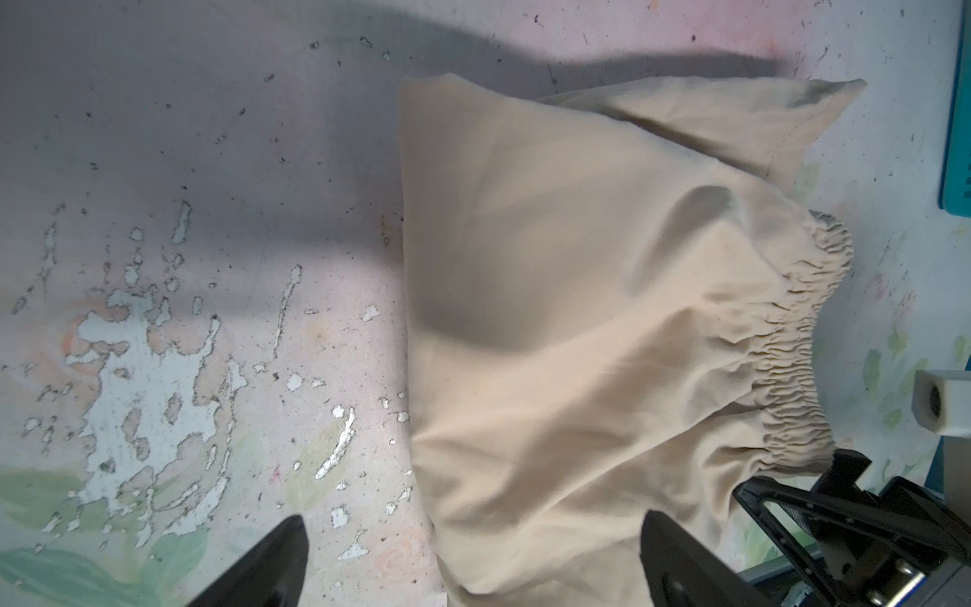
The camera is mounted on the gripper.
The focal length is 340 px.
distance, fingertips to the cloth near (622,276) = 12.4 centimetres
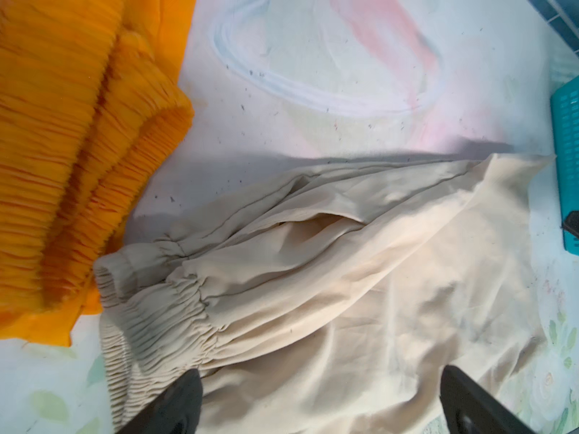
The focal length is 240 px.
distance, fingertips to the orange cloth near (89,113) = 16.5 centimetres
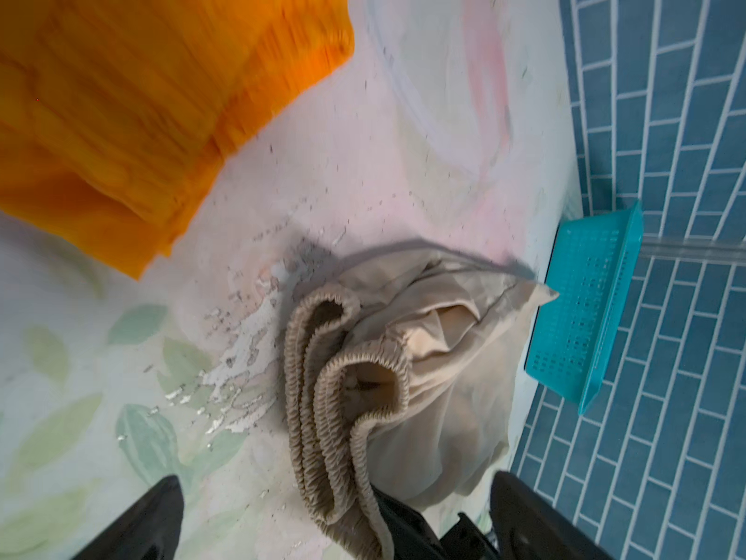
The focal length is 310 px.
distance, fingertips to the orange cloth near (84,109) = 12.4 centimetres
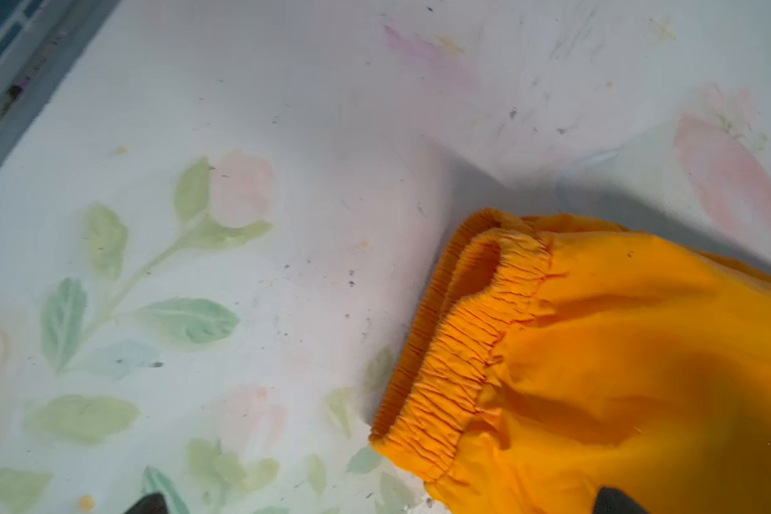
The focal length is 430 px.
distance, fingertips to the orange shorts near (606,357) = 23.1 centimetres
